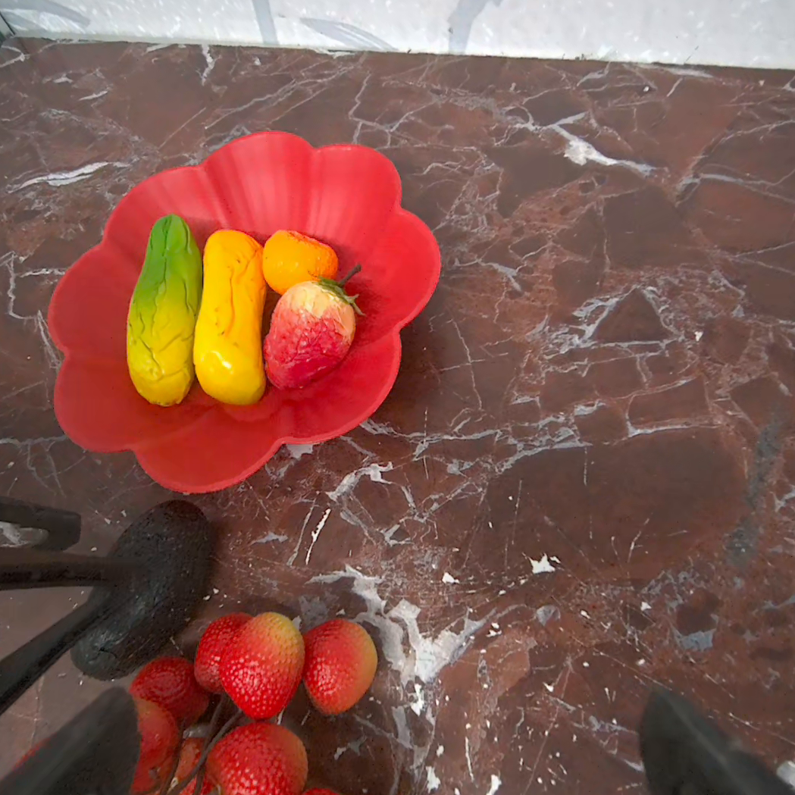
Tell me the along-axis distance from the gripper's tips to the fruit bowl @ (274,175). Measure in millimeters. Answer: Estimated 356 mm.
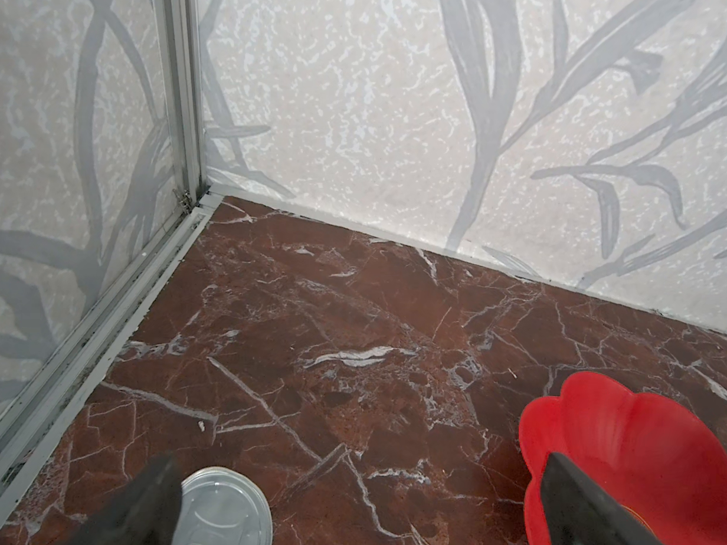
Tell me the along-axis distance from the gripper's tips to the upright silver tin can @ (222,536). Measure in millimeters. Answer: Estimated 84 mm.
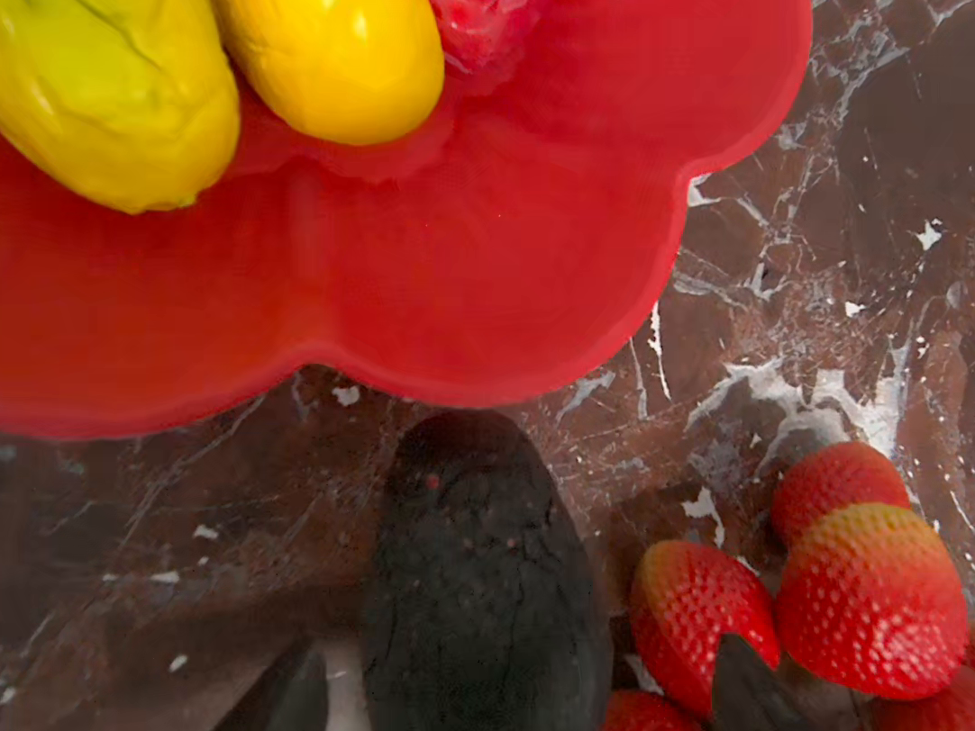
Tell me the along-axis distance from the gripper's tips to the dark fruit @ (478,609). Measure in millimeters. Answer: Estimated 17 mm.
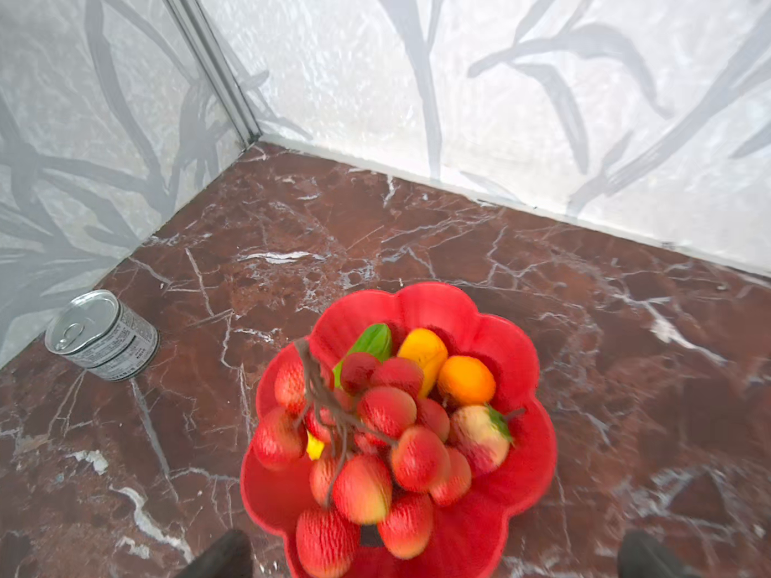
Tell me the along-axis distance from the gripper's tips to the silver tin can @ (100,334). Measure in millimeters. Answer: Estimated 280 mm.
